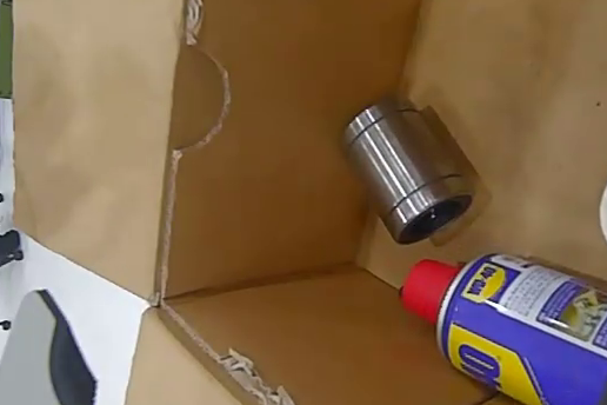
- I'd like the distance from the camera to the metal cylinder seen at <406, 168>.
(a) 31.1 centimeters (b) 21.7 centimeters
- (a)
- I'm curious how wide the metal cylinder seen at <406, 168> is.
(a) 38.6 centimeters (b) 9.6 centimeters (c) 4.8 centimeters (d) 19.2 centimeters
- (c)
- Figure out the length of the metal cylinder seen at <406, 168>.
(a) 8.1 centimeters (b) 2.0 centimeters (c) 4.0 centimeters
- (a)
